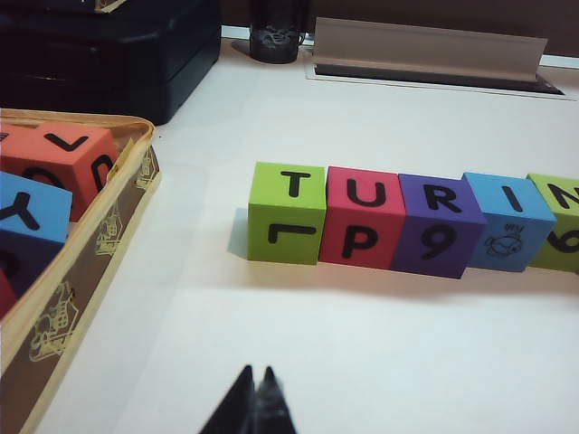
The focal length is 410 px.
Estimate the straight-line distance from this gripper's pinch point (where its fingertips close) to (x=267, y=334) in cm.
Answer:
14.6

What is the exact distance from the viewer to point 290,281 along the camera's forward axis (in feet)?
0.890

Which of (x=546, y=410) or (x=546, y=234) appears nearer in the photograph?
(x=546, y=410)

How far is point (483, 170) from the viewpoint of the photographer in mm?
410

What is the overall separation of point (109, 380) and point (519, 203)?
0.270 m

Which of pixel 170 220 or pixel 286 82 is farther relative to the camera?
pixel 286 82

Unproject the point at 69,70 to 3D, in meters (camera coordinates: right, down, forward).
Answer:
(-0.207, -0.134, 0.374)

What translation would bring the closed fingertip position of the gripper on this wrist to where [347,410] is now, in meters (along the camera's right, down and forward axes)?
(0.035, 0.058, 0.112)

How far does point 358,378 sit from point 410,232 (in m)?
0.097

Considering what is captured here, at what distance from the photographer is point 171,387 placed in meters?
0.209

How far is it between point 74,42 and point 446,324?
0.375 metres

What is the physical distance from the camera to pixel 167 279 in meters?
0.264

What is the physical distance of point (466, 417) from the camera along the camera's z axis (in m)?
0.209

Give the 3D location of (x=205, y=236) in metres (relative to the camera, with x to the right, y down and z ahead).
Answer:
(-0.067, 0.013, 0.300)

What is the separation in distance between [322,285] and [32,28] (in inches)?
13.25

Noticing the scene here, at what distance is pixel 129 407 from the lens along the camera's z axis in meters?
0.199

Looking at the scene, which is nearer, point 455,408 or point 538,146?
point 455,408

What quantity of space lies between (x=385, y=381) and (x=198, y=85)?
42.8cm

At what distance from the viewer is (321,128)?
0.453 m

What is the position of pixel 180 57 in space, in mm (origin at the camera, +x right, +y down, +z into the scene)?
(-123, -169, 434)

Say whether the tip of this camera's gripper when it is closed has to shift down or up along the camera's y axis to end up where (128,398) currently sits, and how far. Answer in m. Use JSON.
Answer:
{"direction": "down", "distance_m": 0.051}

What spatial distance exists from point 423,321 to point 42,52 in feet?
1.272

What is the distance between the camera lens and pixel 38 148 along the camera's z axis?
275 mm

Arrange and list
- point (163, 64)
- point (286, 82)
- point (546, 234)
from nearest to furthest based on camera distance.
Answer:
point (546, 234), point (163, 64), point (286, 82)

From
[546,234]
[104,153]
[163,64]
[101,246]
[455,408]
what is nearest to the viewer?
[455,408]

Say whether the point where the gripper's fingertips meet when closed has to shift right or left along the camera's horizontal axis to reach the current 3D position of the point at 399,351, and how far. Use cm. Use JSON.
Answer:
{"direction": "right", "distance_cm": 6.8}

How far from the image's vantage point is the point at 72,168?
0.267 metres
